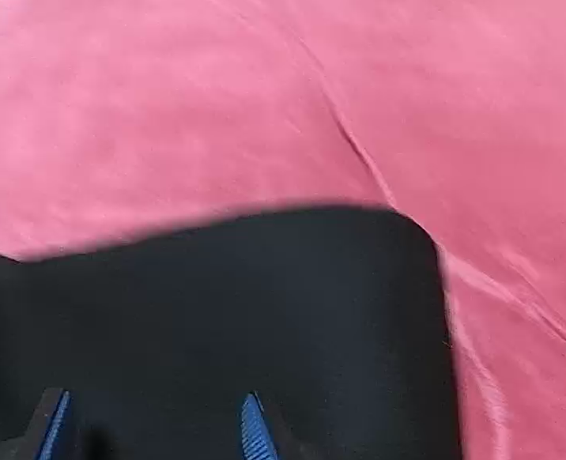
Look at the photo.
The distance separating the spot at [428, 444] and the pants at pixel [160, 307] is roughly 0.10 m.
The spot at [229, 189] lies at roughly 0.27 m from the camera.
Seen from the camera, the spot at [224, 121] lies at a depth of 0.32 m.
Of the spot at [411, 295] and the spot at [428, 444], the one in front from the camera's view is the spot at [428, 444].
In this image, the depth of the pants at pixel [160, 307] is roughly 0.17 m.
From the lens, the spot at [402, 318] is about 0.16 m away.
